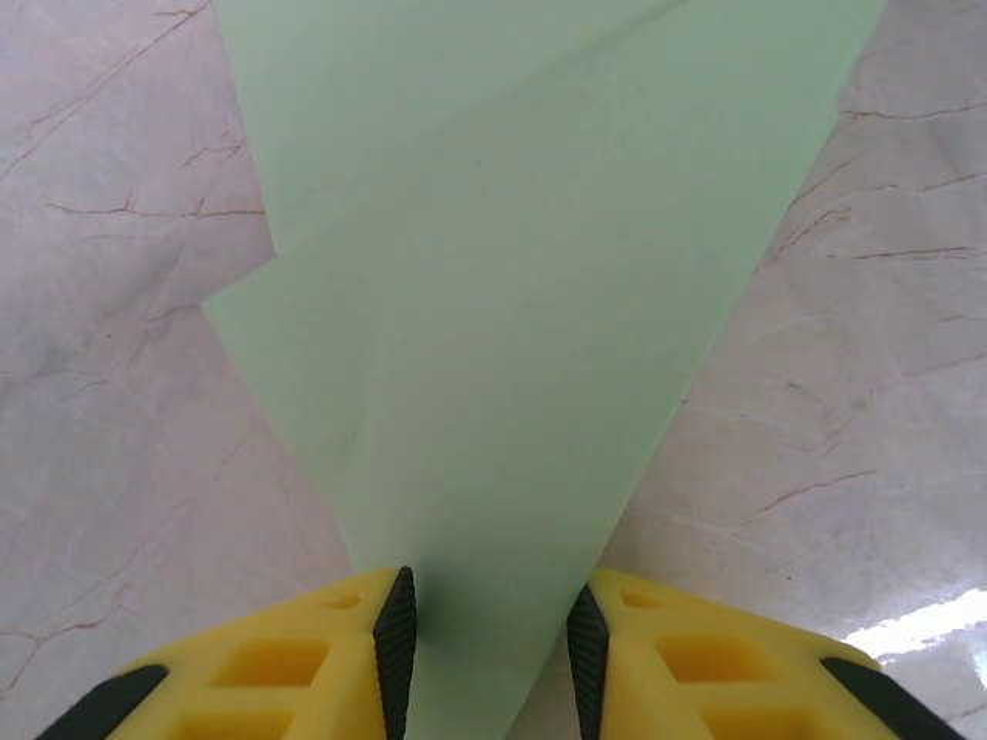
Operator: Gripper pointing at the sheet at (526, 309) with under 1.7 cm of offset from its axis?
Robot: no
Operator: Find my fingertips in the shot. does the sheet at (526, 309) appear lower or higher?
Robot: higher
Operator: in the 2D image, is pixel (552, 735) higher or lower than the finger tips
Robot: lower
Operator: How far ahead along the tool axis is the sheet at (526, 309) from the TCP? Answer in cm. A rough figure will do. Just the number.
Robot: 3
